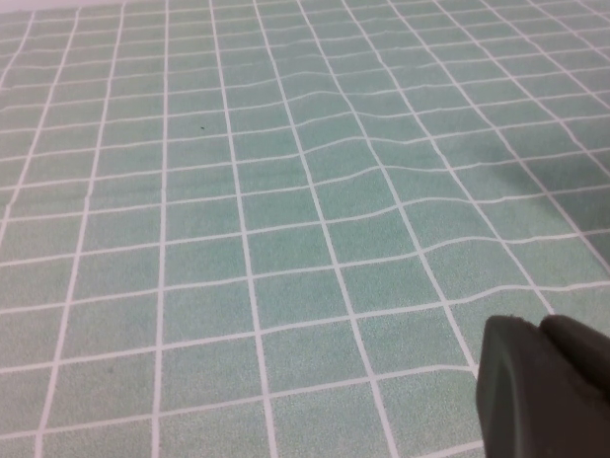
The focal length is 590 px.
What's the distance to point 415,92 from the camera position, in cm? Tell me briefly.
Looking through the camera, point 415,92 is about 46.2 cm away.
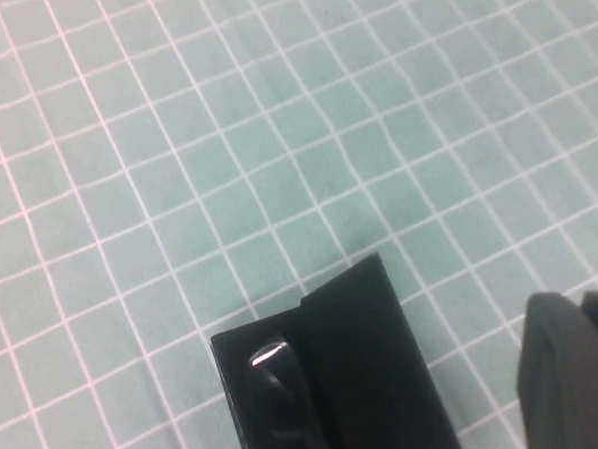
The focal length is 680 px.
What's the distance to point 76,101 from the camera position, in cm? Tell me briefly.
Looking through the camera, point 76,101 is about 55.0 cm away.
